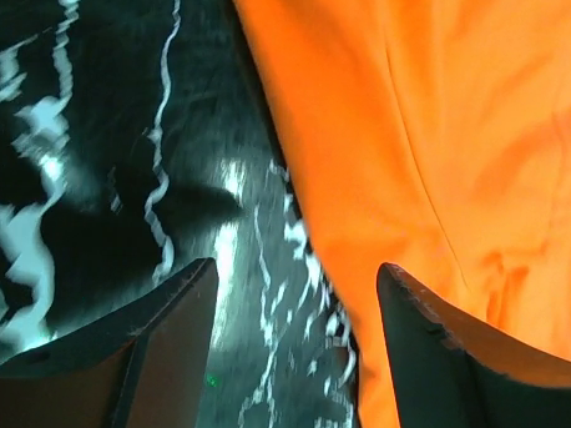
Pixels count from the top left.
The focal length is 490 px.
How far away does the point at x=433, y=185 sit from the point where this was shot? Around 0.208 m.
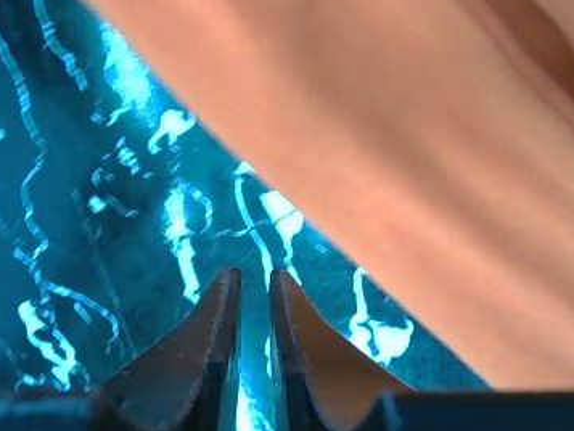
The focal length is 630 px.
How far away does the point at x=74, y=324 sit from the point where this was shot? Around 0.293 m.
